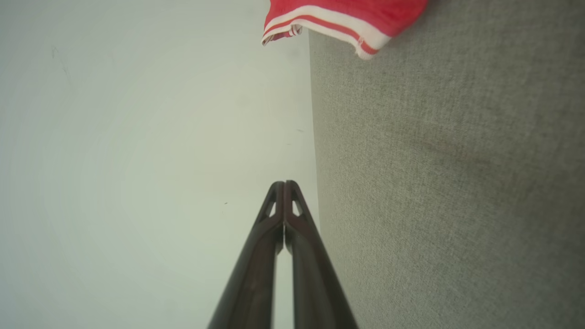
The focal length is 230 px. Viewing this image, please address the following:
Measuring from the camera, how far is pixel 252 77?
483mm
